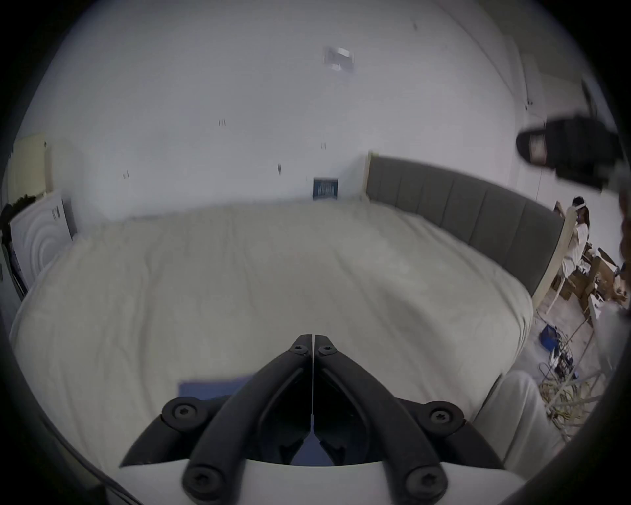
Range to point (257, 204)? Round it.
Looks like 95 cm.

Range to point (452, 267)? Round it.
Looks like 50 cm.

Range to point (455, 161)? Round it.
Looks like 151 cm.

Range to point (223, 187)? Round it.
Looks like 97 cm.

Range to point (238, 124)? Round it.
Looks like 82 cm.

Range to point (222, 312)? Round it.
Looks like 31 cm.

